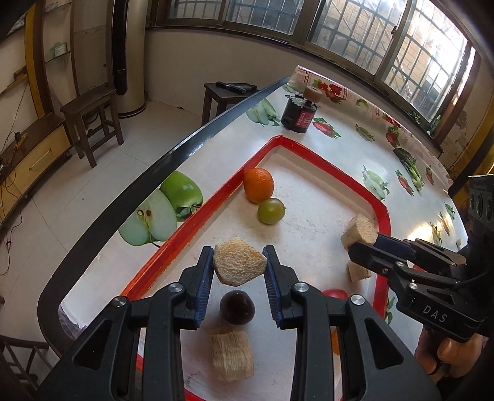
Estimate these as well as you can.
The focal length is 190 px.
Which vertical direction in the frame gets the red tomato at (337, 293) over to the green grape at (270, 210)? up
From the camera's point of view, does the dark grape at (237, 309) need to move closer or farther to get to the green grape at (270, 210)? farther
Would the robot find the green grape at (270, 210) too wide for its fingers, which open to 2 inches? Nope
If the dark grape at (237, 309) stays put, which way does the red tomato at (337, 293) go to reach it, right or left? left
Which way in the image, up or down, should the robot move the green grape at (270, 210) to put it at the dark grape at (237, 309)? down
